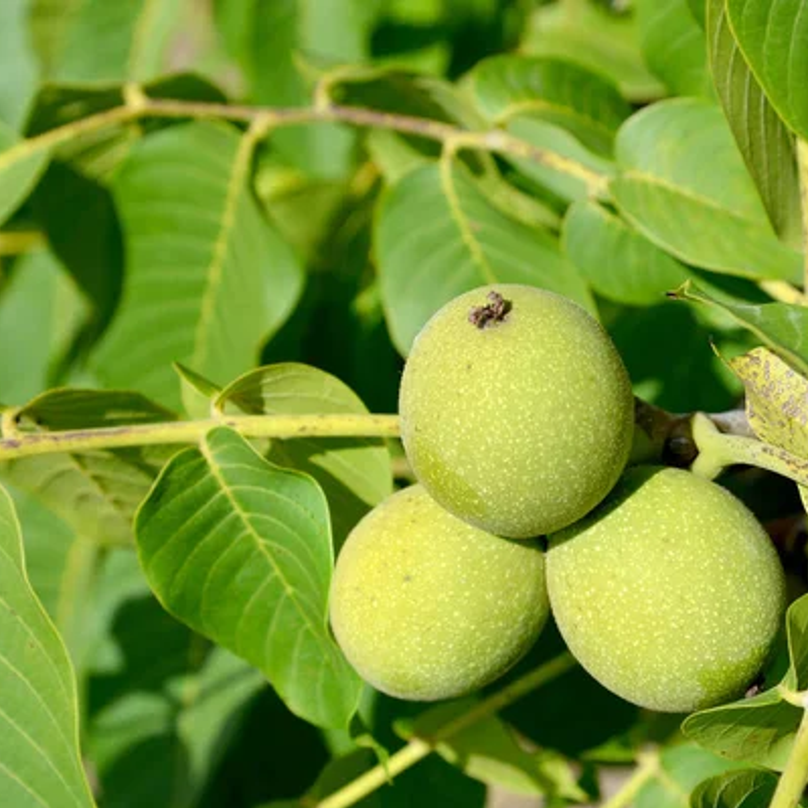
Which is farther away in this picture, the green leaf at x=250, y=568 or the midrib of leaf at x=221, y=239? The midrib of leaf.
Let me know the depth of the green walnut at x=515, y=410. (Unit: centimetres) About 31.8 centimetres.
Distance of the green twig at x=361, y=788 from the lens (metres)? About 0.394 metres.
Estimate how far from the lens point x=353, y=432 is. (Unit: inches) About 14.0 inches.
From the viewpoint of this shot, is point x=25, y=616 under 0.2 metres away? Nope.
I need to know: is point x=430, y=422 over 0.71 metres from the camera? Nope.
